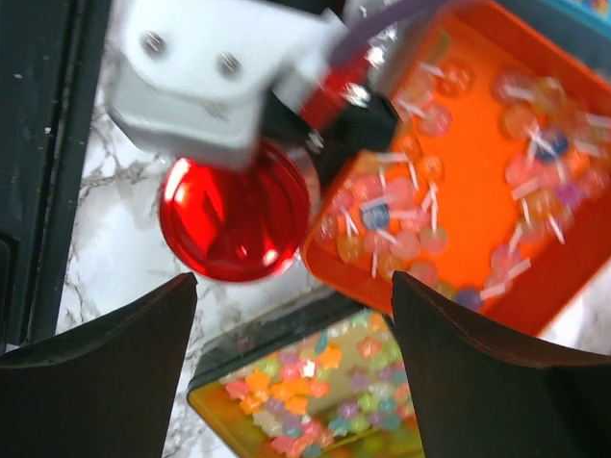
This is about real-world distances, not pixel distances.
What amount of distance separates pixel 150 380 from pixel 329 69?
9.5 centimetres

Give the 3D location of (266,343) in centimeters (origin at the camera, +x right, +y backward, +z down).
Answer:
(-3.0, -28.7, 8.7)

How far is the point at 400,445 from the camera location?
0.347 meters

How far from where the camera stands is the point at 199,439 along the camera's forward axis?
385 mm

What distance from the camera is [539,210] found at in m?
0.281

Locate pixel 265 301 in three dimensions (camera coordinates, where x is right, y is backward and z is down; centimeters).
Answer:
(-3.4, -32.2, 6.2)

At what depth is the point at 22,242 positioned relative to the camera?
30.3 cm

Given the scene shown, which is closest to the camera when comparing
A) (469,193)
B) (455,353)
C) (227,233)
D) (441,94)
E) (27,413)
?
(27,413)

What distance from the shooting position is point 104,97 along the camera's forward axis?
10.19 inches

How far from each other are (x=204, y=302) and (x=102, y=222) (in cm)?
10.3

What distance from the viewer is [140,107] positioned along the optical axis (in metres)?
0.100

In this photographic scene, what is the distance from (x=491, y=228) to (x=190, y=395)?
0.268m

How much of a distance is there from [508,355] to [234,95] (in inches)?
3.42

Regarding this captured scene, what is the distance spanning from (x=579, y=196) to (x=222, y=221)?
0.882ft

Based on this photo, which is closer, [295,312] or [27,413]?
[27,413]

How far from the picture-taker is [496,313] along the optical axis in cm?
30.8

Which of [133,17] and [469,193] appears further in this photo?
[469,193]

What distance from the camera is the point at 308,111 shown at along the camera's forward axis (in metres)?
0.097

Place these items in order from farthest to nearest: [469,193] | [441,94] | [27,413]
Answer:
1. [469,193]
2. [441,94]
3. [27,413]

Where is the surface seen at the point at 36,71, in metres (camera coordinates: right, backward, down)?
(-0.182, -0.254, -0.107)

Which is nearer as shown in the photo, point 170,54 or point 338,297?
point 170,54

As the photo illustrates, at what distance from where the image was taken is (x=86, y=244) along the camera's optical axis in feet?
0.990

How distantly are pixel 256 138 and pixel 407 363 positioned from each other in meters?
0.088
